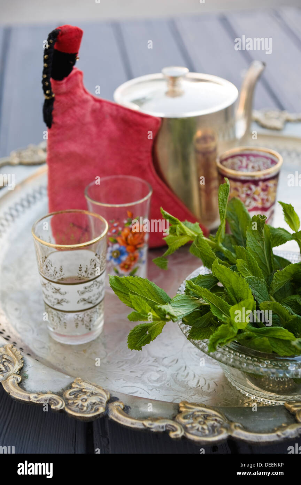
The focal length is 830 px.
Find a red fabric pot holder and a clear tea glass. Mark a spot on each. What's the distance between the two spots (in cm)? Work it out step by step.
Red fabric pot holder: pixel (94, 135), depth ≈ 74.8 cm
Clear tea glass: pixel (71, 273), depth ≈ 65.6 cm
Gap across the image ≈ 12.1 cm
Depth gap = 74.8 - 65.6 = 9.2 cm
Total distance = √(gap across the image² + depth gap²) = √(12.1² + 9.2²) = 15.2 cm
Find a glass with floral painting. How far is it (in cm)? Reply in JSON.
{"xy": [122, 221], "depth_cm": 72.3}
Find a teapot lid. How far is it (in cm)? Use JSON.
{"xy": [176, 93], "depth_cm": 76.8}
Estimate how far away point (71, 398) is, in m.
0.590
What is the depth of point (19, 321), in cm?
70.1
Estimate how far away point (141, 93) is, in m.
0.779
